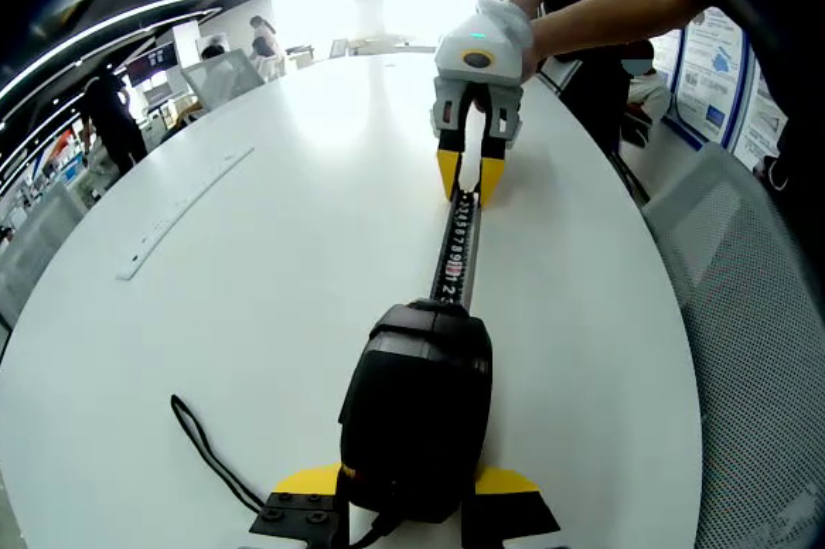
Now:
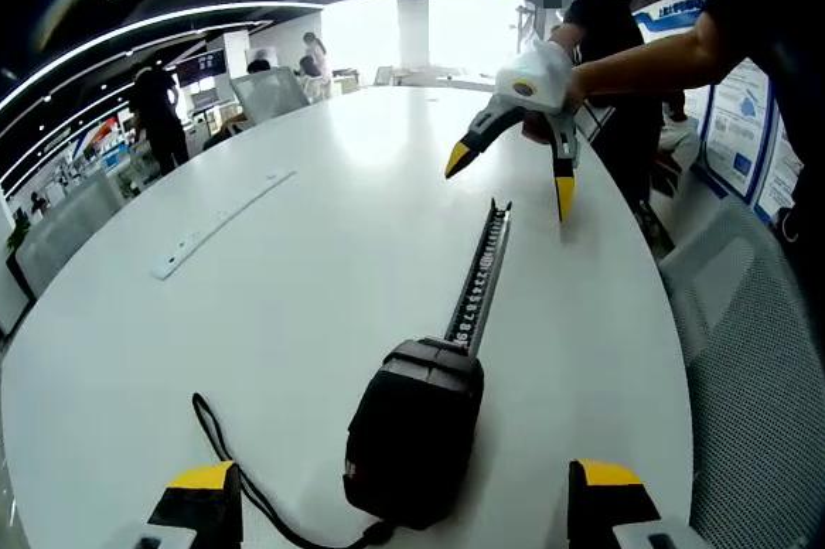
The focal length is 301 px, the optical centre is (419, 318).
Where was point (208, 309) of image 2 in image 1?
[176, 304]
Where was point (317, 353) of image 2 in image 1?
[294, 334]
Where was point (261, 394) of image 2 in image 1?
[240, 387]
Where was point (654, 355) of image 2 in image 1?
[645, 307]
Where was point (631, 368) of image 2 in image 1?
[624, 321]
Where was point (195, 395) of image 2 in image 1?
[173, 397]
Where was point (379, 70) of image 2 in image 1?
[334, 43]
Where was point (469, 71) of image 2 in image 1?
[426, 36]
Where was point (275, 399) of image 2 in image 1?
[255, 391]
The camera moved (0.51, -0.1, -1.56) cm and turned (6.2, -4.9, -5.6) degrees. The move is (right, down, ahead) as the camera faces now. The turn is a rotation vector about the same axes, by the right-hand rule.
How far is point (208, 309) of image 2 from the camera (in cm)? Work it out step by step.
In image 1: (176, 304)
Lens distortion: too large to triangulate
Estimated depth ≈ 24.2 cm
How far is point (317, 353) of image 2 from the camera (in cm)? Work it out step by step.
In image 1: (294, 334)
Lens distortion: too large to triangulate
Estimated depth ≈ 21.4 cm
